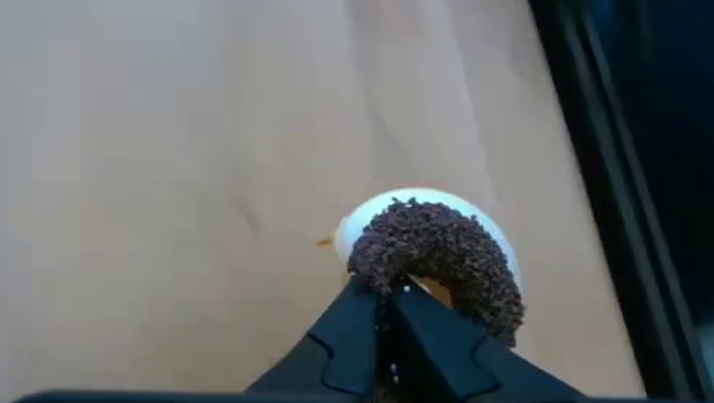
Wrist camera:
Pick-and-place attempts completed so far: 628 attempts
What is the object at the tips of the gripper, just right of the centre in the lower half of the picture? A chocolate-sprinkled donut
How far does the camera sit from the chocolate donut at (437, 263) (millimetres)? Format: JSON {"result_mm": 105}
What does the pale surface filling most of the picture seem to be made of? Wood, or a wood-look material
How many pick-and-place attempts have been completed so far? 628 attempts
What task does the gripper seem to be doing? It seems to be picking up or putting down a donut.
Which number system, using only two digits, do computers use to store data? Binary
